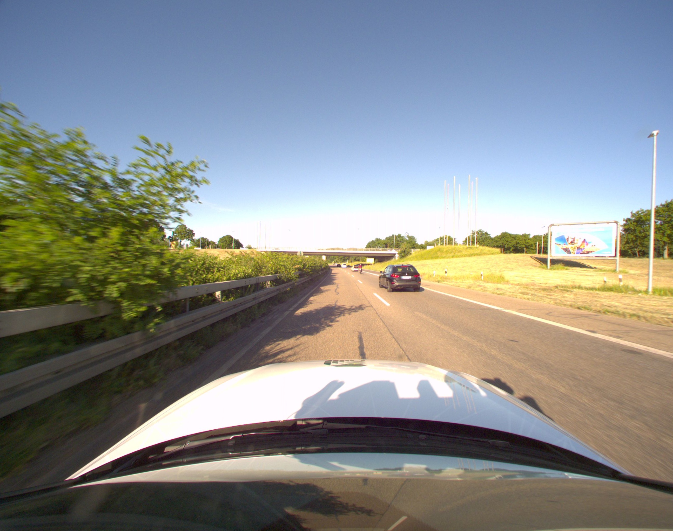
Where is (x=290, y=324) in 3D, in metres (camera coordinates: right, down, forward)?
(-1.34, 1.57, 6.65)

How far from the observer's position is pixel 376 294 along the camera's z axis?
12848mm

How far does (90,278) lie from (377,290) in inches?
534

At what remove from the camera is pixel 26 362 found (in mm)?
2031

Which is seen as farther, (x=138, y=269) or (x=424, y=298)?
(x=424, y=298)

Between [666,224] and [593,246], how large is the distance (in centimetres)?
3131

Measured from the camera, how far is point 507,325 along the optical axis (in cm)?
609

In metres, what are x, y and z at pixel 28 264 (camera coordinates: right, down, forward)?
(-3.37, 0.01, 2.72)

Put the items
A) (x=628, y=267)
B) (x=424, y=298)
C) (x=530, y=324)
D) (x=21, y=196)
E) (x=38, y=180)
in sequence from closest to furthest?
1. (x=38, y=180)
2. (x=21, y=196)
3. (x=530, y=324)
4. (x=424, y=298)
5. (x=628, y=267)

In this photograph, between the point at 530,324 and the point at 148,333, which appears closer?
the point at 148,333

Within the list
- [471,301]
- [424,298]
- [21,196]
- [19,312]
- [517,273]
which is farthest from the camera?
[517,273]

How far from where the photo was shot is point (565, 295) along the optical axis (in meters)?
12.0

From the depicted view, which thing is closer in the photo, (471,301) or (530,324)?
(530,324)

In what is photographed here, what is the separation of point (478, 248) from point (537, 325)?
64304 mm

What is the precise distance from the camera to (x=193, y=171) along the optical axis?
3.48 metres

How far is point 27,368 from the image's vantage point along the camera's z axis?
2.00m

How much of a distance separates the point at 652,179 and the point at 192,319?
70.9ft

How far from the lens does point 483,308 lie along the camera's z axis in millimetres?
8586

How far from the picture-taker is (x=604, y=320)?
6.60m

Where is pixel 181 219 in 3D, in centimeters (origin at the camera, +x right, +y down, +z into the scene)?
(-206, -57, 325)

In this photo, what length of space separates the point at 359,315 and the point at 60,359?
20.2 feet

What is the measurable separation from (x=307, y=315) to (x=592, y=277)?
4639 centimetres

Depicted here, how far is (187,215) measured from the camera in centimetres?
326
